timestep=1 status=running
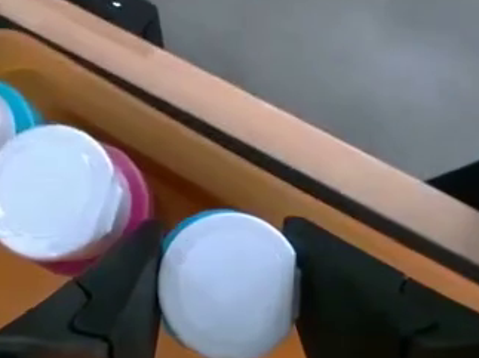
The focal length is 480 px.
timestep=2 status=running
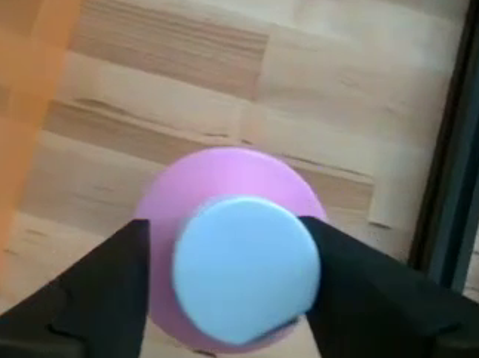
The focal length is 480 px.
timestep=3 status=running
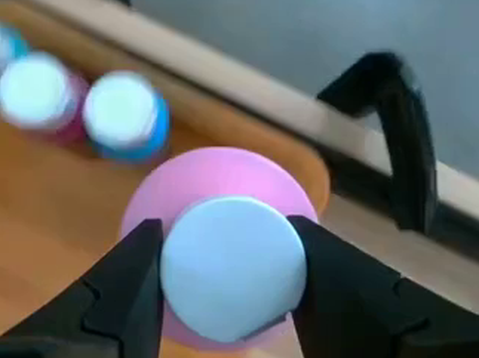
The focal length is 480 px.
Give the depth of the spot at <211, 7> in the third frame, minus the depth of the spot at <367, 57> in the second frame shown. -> 838 millimeters
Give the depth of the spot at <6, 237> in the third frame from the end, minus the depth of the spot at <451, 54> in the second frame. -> -172 millimeters
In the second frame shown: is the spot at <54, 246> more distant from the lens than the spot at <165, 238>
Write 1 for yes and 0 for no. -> 1
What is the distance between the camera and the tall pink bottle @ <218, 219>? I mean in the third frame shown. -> About 89 millimeters
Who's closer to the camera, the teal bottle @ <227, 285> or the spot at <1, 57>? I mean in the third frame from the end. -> The teal bottle @ <227, 285>
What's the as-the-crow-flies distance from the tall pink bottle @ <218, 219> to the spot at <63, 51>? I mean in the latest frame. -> About 183 millimeters
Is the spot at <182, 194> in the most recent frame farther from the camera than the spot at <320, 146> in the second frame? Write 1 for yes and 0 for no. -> 0
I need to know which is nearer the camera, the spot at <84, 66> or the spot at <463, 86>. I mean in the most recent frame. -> The spot at <84, 66>
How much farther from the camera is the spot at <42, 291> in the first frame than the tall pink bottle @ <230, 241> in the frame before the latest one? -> 97 millimeters
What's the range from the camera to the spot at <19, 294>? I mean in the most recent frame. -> About 264 millimeters
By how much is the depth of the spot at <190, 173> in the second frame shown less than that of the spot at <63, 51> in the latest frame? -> 129 millimeters
